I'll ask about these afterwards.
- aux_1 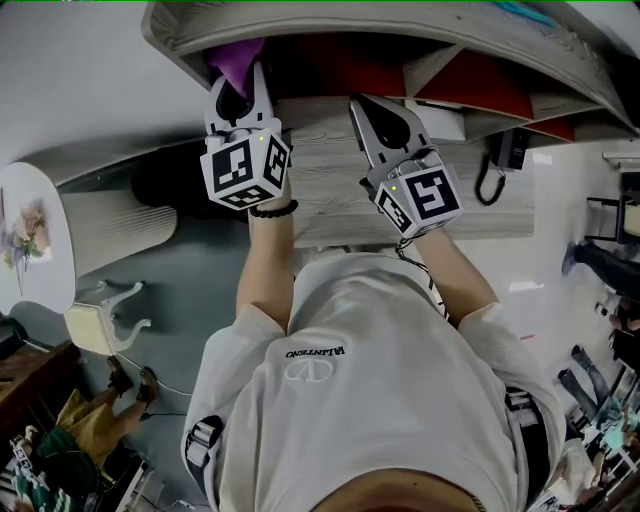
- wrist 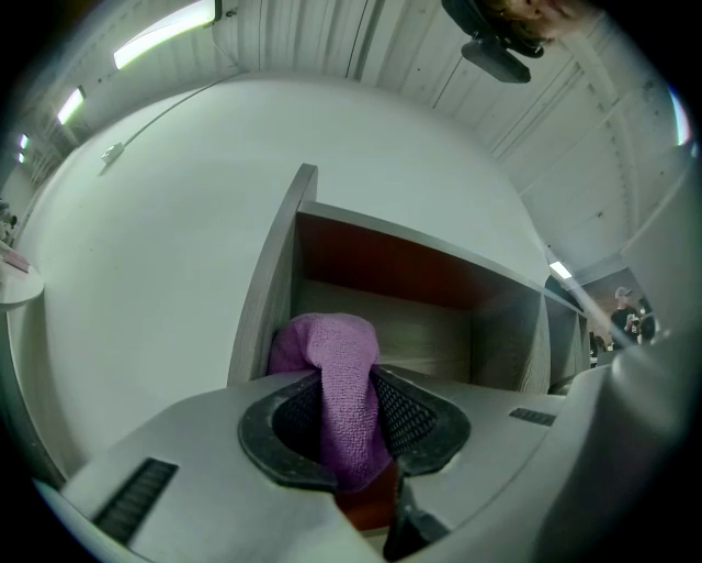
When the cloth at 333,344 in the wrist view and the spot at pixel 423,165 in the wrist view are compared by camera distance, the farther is the spot at pixel 423,165 in the wrist view.
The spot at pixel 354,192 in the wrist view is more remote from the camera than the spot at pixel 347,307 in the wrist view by 0.076m.
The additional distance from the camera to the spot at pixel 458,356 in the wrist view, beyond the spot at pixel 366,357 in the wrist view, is 0.146m.
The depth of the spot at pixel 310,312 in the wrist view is 0.210m.
